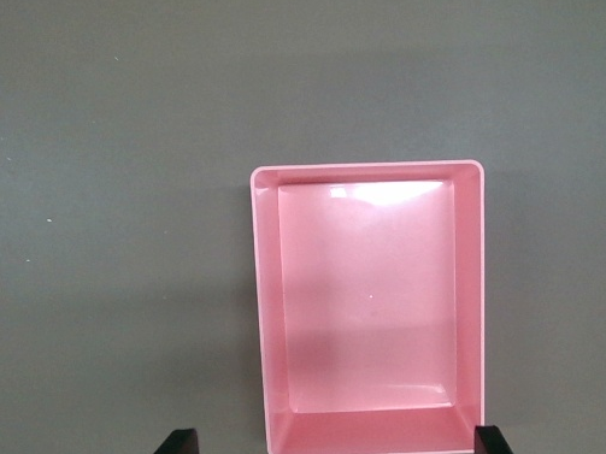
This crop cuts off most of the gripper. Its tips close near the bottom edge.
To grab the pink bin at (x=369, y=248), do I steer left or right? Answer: Right.
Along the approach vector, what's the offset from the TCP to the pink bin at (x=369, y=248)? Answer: 42.7 centimetres.
